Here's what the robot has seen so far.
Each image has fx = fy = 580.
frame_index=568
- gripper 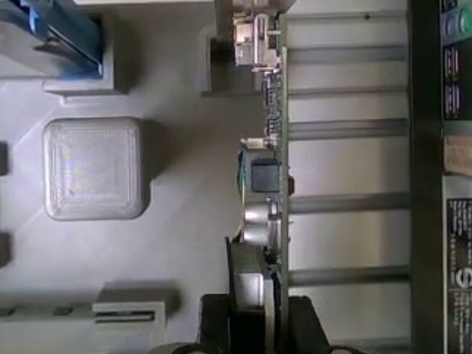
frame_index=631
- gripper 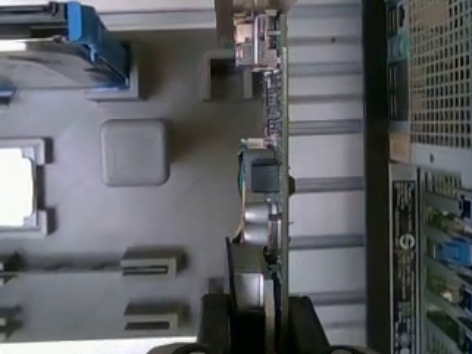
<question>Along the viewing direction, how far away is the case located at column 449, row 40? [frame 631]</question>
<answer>0.280 meters</answer>
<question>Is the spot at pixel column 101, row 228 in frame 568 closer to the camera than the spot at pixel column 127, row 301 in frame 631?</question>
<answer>yes</answer>
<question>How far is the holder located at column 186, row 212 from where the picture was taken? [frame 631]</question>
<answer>0.395 meters</answer>
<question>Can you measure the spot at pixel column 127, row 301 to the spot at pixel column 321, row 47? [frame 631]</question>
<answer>0.218 meters</answer>
